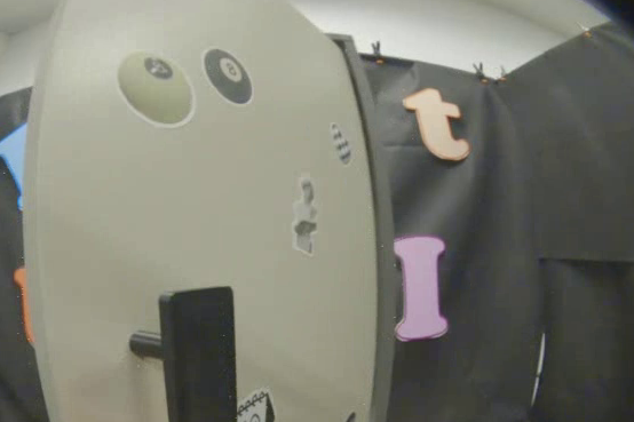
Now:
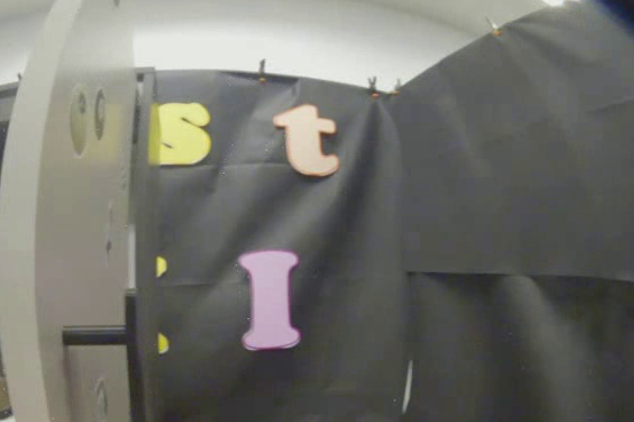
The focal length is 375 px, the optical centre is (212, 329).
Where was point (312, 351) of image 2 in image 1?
[456, 340]
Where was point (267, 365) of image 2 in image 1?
[415, 355]
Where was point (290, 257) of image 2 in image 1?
[438, 244]
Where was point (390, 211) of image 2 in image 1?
[518, 196]
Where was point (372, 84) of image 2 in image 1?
[479, 70]
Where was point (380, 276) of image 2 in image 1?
[515, 263]
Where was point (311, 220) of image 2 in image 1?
[451, 205]
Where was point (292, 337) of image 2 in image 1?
[441, 327]
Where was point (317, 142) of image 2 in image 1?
[446, 126]
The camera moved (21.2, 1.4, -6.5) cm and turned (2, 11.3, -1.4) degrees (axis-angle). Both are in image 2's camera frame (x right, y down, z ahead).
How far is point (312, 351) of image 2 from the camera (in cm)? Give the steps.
Match in image 1: (456, 340)
Lens distortion: too large to triangulate
Estimated depth ≈ 109.2 cm
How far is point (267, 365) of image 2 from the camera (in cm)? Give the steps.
Match in image 1: (415, 355)
Lens distortion: too large to triangulate
Estimated depth ≈ 108.4 cm
